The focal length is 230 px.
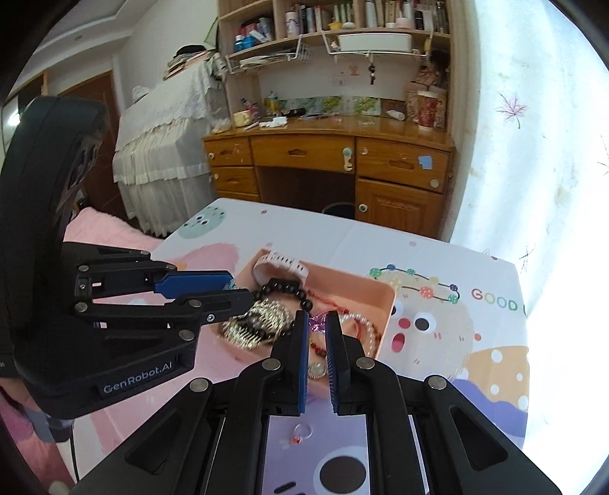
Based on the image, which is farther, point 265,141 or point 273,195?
point 273,195

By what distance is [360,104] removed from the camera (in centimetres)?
109.5

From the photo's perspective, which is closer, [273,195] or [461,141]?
[461,141]

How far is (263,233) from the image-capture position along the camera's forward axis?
1.362ft

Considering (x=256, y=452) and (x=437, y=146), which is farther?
(x=437, y=146)

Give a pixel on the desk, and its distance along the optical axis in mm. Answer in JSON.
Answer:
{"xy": [438, 259], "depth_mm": 331}

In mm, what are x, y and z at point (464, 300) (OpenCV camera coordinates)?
(204, 52, 267)

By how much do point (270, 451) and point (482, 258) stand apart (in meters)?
0.406

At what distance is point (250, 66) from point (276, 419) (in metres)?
1.342

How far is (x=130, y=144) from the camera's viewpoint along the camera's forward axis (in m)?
1.346

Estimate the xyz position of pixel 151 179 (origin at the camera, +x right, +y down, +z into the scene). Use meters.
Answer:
(-1.160, -0.585, 1.290)

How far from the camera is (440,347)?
22.7cm

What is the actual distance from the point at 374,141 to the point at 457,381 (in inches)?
30.20

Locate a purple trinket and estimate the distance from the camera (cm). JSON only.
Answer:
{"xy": [316, 324], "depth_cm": 25.7}

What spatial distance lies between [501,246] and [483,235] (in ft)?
0.157

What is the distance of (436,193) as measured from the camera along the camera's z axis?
2.423 ft

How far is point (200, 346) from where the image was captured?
0.827 ft

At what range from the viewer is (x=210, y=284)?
0.501 ft

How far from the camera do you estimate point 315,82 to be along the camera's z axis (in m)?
1.095
